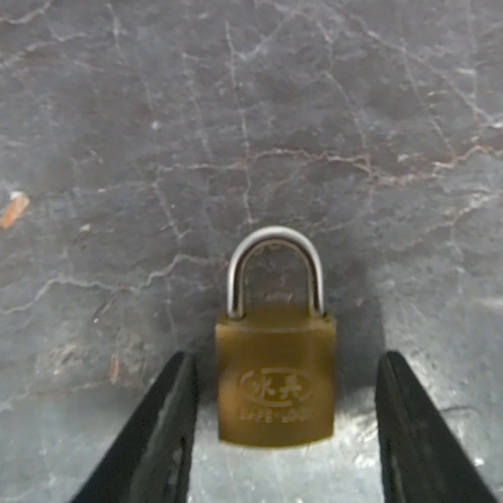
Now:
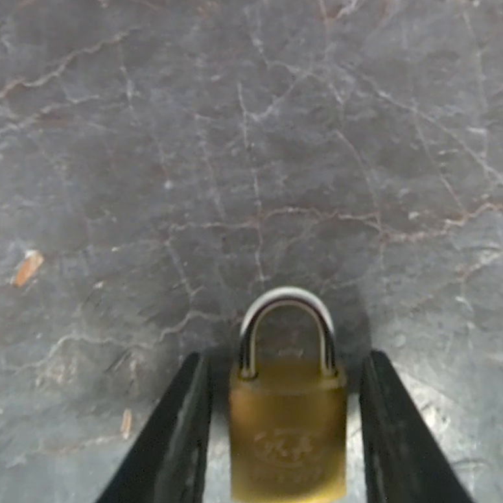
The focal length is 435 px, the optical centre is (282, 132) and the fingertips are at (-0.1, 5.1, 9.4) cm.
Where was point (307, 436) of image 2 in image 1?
[295, 376]
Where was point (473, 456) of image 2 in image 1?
[463, 403]
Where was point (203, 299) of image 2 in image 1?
[191, 242]
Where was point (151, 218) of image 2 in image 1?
[138, 159]
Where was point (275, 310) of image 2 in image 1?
[263, 252]
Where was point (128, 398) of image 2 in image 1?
[116, 343]
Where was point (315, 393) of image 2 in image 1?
[304, 332]
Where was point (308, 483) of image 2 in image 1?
[296, 423]
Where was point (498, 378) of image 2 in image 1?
[488, 323]
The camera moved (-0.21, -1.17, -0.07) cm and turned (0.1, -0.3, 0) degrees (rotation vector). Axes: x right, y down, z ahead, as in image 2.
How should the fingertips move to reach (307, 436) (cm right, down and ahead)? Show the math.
Same point in image 1: (295, 376)
Lens distortion: small
Without the rotation = (295, 376) rotated by (-0.1, 0.3, 0) degrees = (297, 377)
Disparity in y = 377 - 436 = -59 px
Pixels from centre = 377 - 132 = 245 px
Depth = (focal length × move down - pixels from centre × move ahead) / disparity = (435 × (-1.17) - 245 × (-0.07)) / (-59) = (-508.95 - (-17.15)) / (-59) = -491.8 / (-59) = 8.3 cm
Right of the camera ≈ 0.5 cm
Down from the camera ≈ 5.5 cm
Offset = (right, down, depth) - fingertips = (0.5, 5.5, 8.3) - (-0.1, 5.1, 9.4) = (0.6, 0.4, -1.1) cm
Would closing now pinch that exact spot? yes
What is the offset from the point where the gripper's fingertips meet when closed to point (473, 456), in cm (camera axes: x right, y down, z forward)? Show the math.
Same point in image 1: (463, 403)
Lens distortion: small
Without the rotation = (463, 403) rotated by (-0.1, 0.3, 0) degrees = (466, 405)
Disparity in y = 405 - 456 = -51 px
Pixels from centre = 405 - 132 = 273 px
Depth = (focal length × move down - pixels from centre × move ahead) / disparity = (435 × (-1.17) - 273 × (-0.07)) / (-51) = (-508.95 - (-19.11)) / (-51) = -489.84 / (-51) = 9.6 cm
Right of the camera ≈ 4.2 cm
Down from the camera ≈ 6.7 cm
Offset = (right, down, depth) - fingertips = (4.2, 6.7, 9.6) - (-0.1, 5.1, 9.4) = (4.3, 1.6, 0.2) cm
Would closing now pinch that exact spot? maybe
